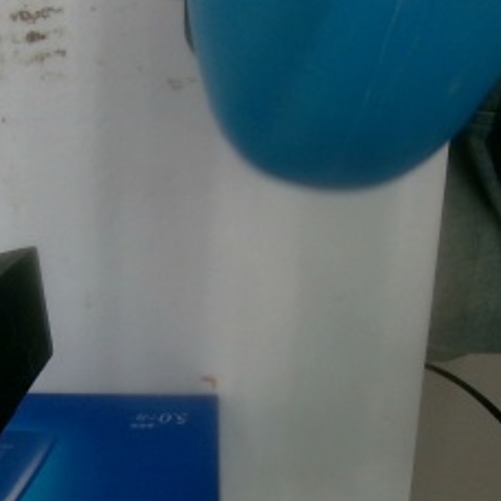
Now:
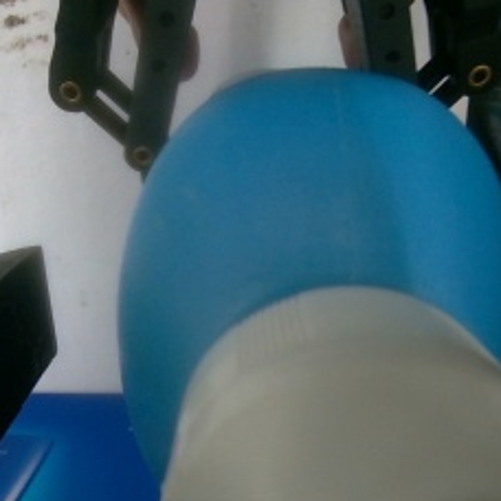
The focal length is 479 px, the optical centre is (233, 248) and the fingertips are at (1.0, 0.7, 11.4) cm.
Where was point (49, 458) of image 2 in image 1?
[52, 454]
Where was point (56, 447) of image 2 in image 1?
[59, 443]
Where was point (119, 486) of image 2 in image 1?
[123, 478]
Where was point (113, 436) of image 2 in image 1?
[116, 434]
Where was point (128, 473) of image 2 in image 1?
[131, 469]
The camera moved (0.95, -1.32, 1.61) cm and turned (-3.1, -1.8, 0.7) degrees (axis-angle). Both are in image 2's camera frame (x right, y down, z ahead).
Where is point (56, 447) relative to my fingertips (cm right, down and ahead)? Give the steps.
In image 1: (59, 443)
Lens distortion: small
With the camera's turn undone = (59, 443) rotated by (3.1, 1.8, -0.7) degrees = (81, 413)
Parallax in y = 413 - 447 = -34 px
Pixels from centre = 413 - 248 = 165 px
Depth = (focal length · move down - pixels from centre · move ahead) / parallax = (479 · (-1.32) - 165 · 1.61) / (-34) = (-632.28 - 265.65) / (-34) = -897.93 / (-34) = 26.4 cm
Right of the camera = (x - centre x) · depth / focal length = (56 - 233) · 26.4 / 479 = -9.8 cm
Down from the camera = (y - centre y) · depth / focal length = (447 - 248) · 26.4 / 479 = 11.0 cm
From the fingertips = (right, down, depth) - fingertips = (-9.8, 11.0, 26.4) - (1.0, 0.7, 11.4) = (-10.8, 10.3, 15.0) cm
Between the fingers? no
